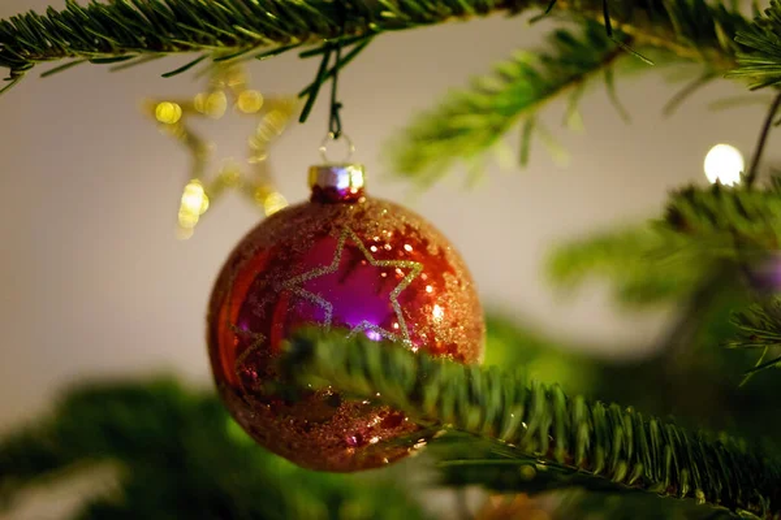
Depth estimate for the hanging ornament at (339, 294), please. [inches] Round it. -> 9
Is the hanging ornament at (339, 294) small enough across to fit a 1 in opening? (yes/no) -> No.
